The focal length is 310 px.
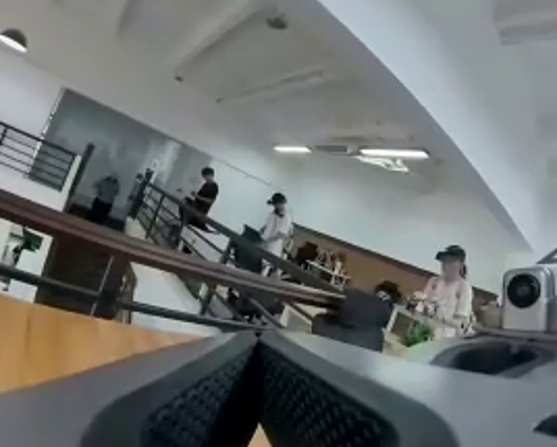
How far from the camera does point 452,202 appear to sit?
465.0 cm

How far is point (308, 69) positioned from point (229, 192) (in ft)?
9.932

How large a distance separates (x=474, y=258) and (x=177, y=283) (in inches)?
159.43

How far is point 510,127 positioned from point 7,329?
352.6 centimetres

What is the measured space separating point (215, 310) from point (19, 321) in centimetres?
250.7

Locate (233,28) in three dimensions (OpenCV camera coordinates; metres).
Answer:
(-0.574, -2.575, 3.632)

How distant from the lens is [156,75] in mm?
5650

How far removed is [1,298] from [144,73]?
6152 millimetres

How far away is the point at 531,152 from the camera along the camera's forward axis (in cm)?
290.7

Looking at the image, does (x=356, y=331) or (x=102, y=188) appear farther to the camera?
(x=102, y=188)

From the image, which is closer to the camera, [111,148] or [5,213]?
[5,213]

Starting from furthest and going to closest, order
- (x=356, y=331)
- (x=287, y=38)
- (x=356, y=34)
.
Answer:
(x=287, y=38), (x=356, y=331), (x=356, y=34)

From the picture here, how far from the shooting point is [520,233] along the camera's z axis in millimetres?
3051

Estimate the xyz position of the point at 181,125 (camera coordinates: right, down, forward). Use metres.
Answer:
(-2.027, -2.030, 6.171)

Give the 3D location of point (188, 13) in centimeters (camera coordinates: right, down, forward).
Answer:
(-132.3, -308.8, 389.9)

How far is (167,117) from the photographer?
597.1 cm

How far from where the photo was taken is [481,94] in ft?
6.690

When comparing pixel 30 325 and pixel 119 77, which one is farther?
pixel 119 77

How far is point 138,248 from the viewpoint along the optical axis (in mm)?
991

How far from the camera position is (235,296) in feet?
9.888

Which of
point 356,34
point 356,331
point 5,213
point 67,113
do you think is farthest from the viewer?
point 67,113

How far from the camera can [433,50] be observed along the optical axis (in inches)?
63.43

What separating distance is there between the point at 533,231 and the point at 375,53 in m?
3.414
